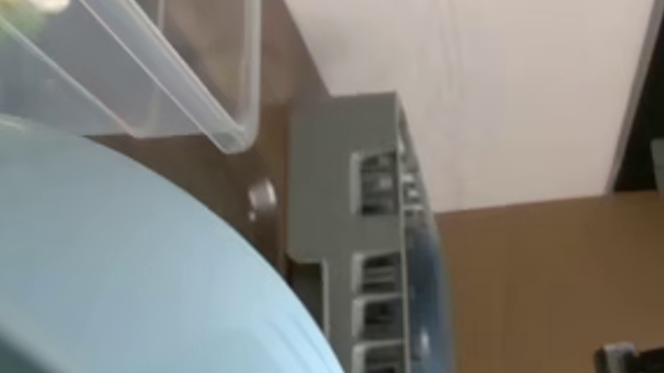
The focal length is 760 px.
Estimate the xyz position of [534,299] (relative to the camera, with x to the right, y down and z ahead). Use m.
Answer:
(0.316, 0.177, 1.159)

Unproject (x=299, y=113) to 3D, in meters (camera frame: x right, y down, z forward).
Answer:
(-0.029, -0.066, 0.709)

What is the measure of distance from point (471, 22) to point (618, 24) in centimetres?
16.2

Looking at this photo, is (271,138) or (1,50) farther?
(271,138)

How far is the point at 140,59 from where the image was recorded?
18.9 centimetres

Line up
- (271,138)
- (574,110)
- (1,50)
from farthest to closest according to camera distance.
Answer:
(574,110), (271,138), (1,50)

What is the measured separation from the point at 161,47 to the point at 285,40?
55.2cm

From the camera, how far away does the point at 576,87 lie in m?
0.916

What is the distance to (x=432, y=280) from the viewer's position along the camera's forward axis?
809 mm

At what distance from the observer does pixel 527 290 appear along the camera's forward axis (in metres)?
1.168

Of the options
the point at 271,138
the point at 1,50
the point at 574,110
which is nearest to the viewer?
the point at 1,50

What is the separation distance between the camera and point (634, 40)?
84.0cm

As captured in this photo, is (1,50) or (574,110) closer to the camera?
(1,50)

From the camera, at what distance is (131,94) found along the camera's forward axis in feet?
0.684

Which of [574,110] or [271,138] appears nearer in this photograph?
[271,138]

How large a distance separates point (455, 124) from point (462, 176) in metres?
0.158

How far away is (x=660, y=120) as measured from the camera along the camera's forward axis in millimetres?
1012

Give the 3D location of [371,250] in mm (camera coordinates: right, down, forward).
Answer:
(33, 54, 630)

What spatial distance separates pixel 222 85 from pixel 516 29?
61.1 centimetres

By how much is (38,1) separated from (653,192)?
45.95 inches

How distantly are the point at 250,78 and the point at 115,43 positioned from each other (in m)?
0.077

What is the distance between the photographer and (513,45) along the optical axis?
0.834 metres

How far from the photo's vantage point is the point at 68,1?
17.0cm
